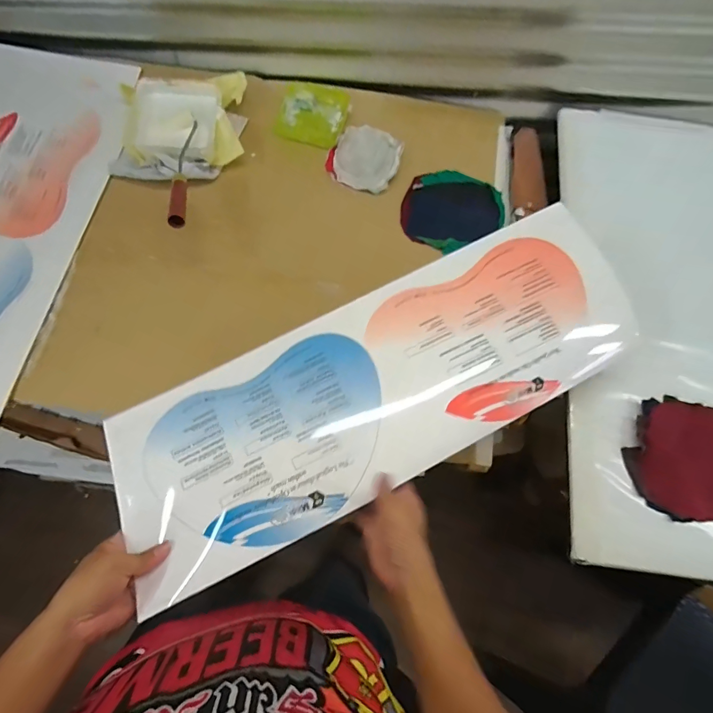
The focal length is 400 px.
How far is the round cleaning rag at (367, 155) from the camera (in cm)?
78.4
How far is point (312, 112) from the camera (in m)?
0.812
